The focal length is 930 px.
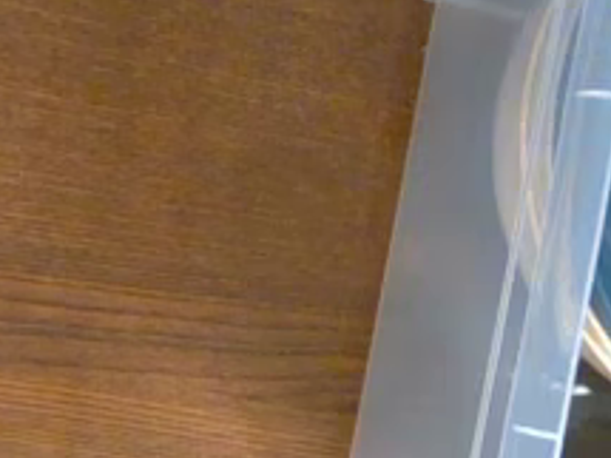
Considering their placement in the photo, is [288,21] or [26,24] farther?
[288,21]

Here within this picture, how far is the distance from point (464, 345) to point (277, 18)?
138 mm

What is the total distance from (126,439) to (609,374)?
0.17 meters

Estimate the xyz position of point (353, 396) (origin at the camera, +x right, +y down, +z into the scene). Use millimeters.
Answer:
(17, 63, 363)

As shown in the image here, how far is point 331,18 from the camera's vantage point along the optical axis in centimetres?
36.3

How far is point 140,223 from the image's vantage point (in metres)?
0.33

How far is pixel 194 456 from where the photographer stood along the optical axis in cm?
34.0

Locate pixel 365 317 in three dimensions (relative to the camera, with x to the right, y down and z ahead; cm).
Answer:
(2.1, 3.3, 36.5)

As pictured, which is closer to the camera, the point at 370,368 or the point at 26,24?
the point at 26,24

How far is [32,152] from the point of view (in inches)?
12.62

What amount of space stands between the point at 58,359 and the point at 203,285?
0.06 meters

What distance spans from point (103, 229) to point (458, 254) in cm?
12.0

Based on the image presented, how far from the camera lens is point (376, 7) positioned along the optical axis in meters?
0.37

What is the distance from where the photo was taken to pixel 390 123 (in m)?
0.37

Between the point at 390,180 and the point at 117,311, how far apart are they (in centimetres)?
11.6

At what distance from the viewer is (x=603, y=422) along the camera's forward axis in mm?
399

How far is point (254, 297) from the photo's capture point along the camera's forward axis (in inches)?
13.76

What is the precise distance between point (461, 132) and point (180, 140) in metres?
0.10

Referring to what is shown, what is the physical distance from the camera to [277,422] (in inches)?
13.84

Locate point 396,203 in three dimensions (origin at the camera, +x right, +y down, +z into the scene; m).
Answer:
(0.032, -0.010, 0.372)
